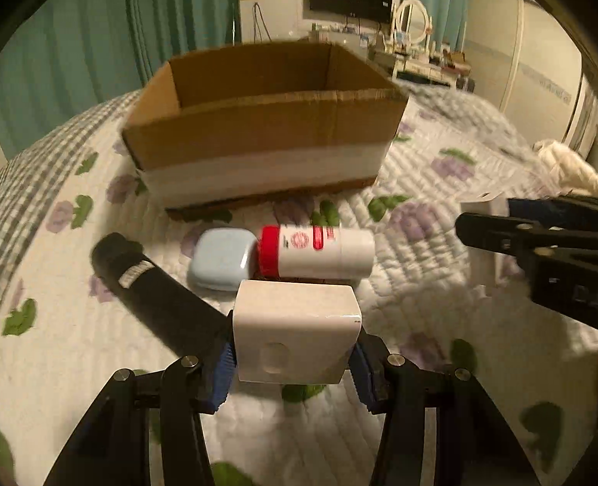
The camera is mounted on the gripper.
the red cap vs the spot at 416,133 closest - The red cap
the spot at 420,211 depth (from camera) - 186 mm
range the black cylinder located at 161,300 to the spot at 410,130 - 346 mm
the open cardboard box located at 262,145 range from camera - 155 mm
